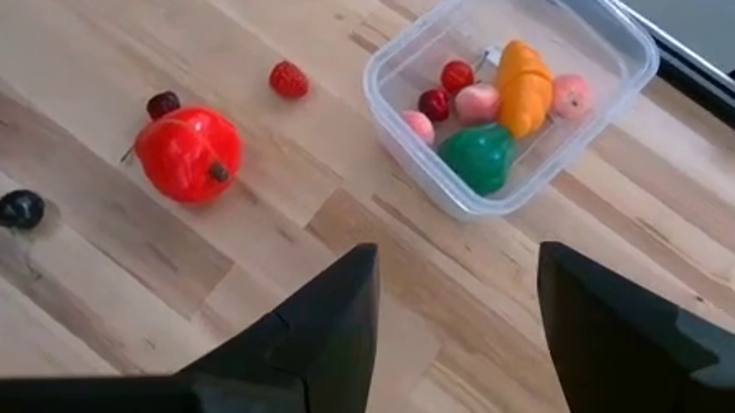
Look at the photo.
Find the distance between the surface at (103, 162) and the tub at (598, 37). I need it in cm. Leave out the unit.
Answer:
34.4
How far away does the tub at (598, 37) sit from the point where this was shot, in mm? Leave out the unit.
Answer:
351
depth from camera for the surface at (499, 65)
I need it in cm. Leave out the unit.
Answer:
38.5
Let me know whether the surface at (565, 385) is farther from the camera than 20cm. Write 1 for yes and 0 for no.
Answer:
0
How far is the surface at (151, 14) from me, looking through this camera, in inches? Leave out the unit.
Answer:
15.6
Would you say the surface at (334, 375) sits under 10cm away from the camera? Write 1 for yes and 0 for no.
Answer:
1
